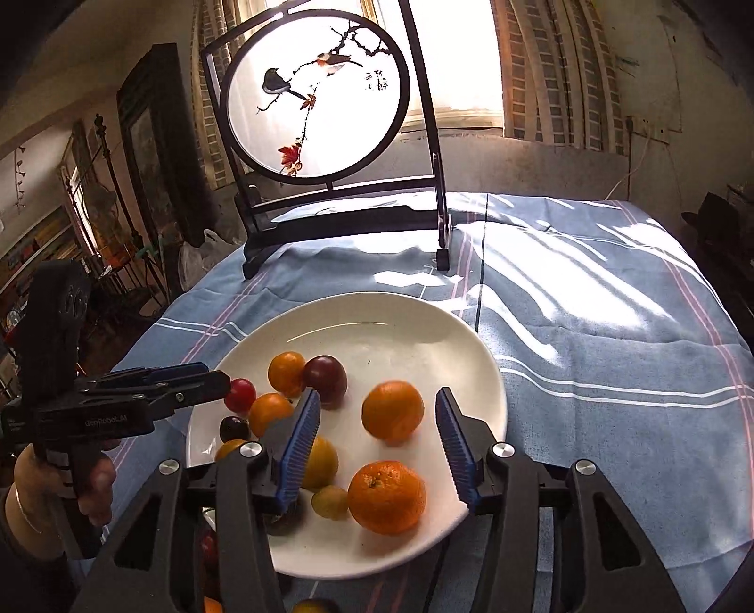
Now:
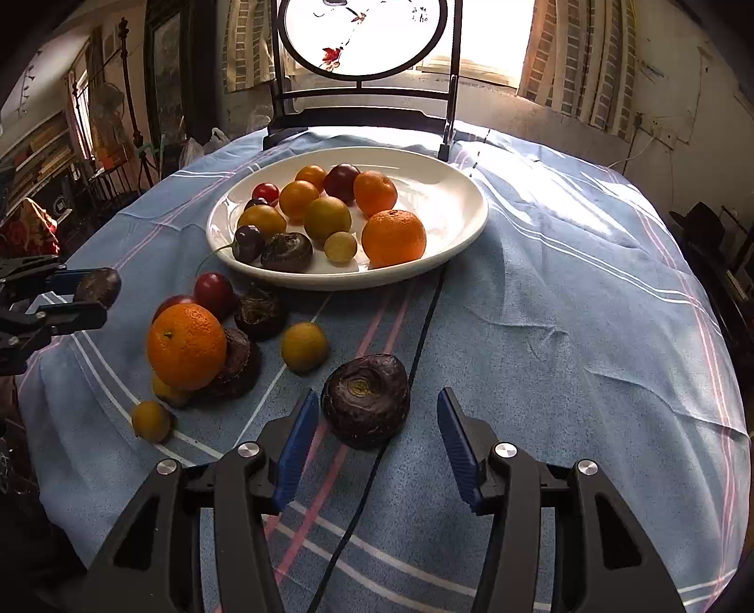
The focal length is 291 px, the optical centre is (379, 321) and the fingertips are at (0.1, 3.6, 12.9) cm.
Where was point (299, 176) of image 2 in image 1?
[272, 370]
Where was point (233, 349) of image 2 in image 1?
out of view
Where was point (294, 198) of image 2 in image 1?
[266, 423]
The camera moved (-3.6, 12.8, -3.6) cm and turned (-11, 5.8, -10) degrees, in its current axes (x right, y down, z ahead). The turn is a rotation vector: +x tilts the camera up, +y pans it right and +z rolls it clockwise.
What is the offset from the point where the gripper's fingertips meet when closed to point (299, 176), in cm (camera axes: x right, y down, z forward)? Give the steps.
In image 1: (272, 370)
Lens distortion: too large to triangulate
Depth by eye ≈ 26.4 cm
Right of the camera ≈ -8.2 cm
Down from the camera ≈ -14.9 cm
Offset = (right, down, depth) − fingertips = (-8.2, -14.9, 26.4) − (0.1, 3.6, 12.9) = (-8.3, -18.5, 13.5) cm
Would closing now pinch that exact spot? no
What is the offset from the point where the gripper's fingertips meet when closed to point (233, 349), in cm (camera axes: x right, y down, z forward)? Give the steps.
In image 1: out of view, so can't triangulate
Depth by eye ≈ 14.4 cm
Right of the camera ≈ -7.9 cm
Down from the camera ≈ 1.5 cm
Offset = (right, down, depth) − fingertips = (-7.9, 1.5, 14.4) − (0.1, 3.6, 12.9) = (-8.0, -2.1, 1.5) cm
Would closing now pinch that exact spot? no
